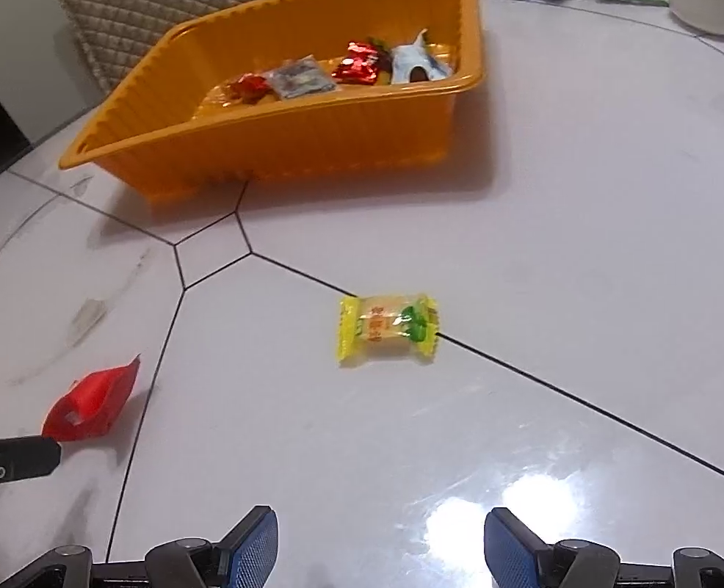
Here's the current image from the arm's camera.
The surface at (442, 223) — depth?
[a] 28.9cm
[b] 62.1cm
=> [a]
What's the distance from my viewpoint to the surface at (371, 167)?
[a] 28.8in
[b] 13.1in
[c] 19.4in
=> [b]
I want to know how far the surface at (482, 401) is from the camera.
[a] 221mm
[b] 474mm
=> [a]
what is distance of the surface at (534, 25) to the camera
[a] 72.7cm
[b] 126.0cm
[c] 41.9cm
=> [c]
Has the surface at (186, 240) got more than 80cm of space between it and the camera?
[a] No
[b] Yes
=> [a]
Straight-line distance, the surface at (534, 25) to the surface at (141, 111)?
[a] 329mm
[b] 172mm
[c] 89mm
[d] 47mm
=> [a]
